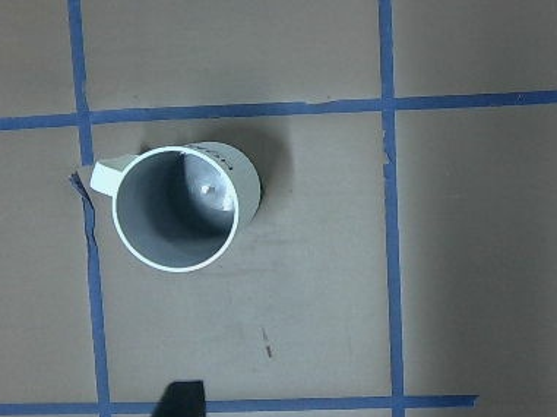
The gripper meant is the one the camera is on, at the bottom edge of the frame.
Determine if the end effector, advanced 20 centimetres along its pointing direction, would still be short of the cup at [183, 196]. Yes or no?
Yes

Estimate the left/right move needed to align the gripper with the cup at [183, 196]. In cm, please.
Best guess: 15.2 centimetres to the left.

